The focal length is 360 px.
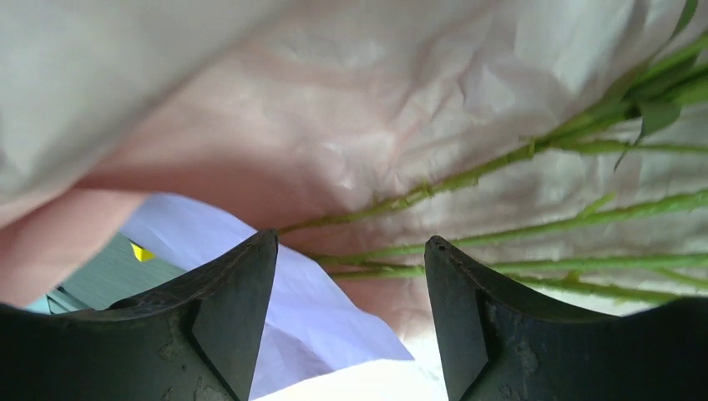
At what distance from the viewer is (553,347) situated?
54 millimetres

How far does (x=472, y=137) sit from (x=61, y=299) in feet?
2.23

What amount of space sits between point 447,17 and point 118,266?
0.45 metres

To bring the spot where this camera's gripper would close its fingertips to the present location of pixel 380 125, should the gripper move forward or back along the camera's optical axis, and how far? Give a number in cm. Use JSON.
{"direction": "forward", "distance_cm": 4.1}

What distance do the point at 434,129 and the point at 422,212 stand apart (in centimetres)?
4.4

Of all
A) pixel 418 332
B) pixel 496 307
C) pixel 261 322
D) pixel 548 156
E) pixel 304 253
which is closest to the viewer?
pixel 496 307

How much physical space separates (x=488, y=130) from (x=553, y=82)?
0.108 feet

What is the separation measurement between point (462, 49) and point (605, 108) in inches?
2.42

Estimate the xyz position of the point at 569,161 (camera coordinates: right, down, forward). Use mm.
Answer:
(92, -17, 154)

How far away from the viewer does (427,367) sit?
0.708 feet

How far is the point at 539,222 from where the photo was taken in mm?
164

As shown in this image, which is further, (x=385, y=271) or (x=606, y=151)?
(x=385, y=271)

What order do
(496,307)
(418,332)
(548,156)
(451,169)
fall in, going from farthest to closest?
(418,332)
(451,169)
(548,156)
(496,307)

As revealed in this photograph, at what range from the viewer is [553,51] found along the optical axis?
14.8 centimetres

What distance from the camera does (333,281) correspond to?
239mm

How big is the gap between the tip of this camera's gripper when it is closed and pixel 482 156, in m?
0.08

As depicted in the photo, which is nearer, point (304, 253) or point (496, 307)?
point (496, 307)

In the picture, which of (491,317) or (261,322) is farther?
(261,322)

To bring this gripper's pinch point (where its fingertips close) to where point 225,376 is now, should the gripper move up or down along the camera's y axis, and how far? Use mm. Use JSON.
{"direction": "down", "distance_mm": 29}

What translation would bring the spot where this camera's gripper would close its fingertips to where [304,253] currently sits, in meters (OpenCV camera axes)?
(-0.032, 0.019, 0.098)

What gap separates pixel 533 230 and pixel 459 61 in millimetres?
85

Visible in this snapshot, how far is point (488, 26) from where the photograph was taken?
0.15 m

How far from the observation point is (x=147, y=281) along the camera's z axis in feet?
1.29

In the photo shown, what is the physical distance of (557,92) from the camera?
0.495 ft

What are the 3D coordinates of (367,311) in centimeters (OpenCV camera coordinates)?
(0.7, 7.0, 23.2)

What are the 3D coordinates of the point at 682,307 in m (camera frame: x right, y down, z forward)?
(0.034, 0.011, 0.037)

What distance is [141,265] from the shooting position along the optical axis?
38.9 cm
